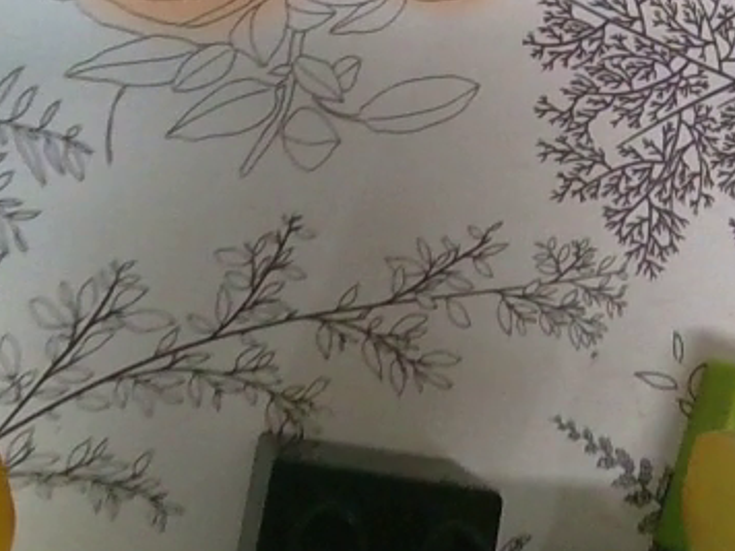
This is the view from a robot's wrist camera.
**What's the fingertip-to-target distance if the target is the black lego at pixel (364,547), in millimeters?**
14 millimeters

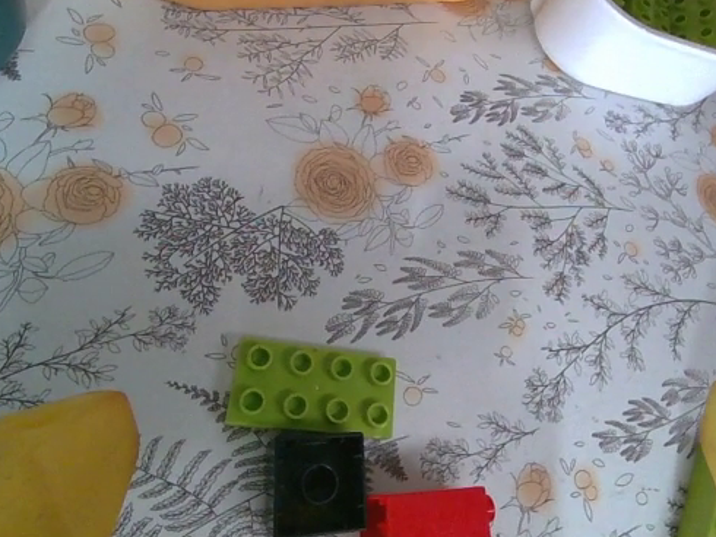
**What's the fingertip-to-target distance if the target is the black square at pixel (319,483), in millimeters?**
121 millimeters

